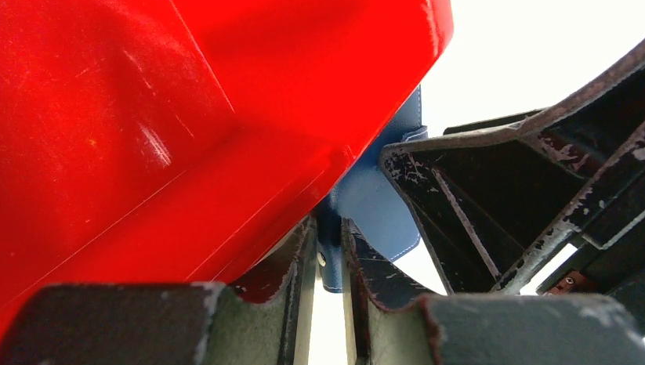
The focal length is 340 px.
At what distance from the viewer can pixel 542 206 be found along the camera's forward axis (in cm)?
9.7

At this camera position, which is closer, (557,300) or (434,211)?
(557,300)

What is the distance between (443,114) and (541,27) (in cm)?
23.7

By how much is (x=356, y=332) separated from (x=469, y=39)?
22.4 centimetres

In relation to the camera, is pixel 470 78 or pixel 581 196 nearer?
pixel 581 196

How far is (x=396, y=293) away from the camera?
0.253 feet

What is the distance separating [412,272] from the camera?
0.220 meters

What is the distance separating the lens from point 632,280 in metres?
0.091

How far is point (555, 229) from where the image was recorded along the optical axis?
96 millimetres

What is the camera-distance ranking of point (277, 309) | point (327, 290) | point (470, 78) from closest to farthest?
point (277, 309) < point (327, 290) < point (470, 78)

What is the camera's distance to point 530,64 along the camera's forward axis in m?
0.347

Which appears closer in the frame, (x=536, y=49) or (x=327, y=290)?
(x=327, y=290)

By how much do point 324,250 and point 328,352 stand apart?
56mm

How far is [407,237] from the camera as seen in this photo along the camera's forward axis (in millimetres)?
189

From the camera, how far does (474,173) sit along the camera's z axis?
11.8cm

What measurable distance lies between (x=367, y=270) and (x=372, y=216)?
77 mm

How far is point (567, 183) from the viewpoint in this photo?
0.091 meters

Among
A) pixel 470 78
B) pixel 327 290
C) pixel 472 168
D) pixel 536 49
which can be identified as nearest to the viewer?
pixel 472 168

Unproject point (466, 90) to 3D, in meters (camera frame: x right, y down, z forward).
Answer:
(0.106, -0.067, 0.246)

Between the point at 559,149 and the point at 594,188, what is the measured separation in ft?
0.043

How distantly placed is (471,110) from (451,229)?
158 millimetres

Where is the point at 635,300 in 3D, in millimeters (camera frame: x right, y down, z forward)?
(87, 33, 92)

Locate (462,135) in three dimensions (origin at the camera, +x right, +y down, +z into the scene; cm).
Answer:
(4.9, -1.6, 11.8)
